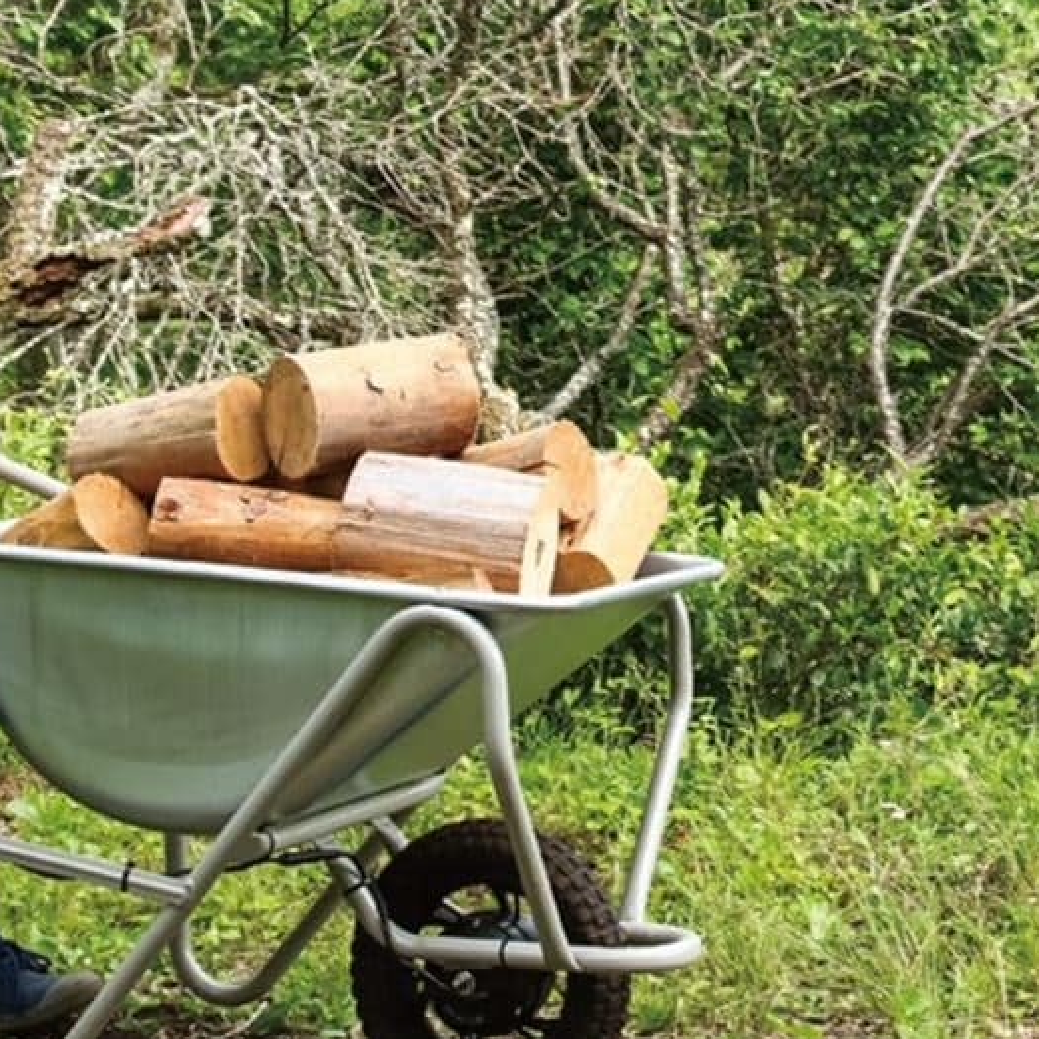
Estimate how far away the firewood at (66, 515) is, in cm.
377.3
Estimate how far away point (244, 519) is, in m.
3.637
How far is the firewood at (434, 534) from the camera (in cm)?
355.1
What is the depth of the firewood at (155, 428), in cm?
376.6
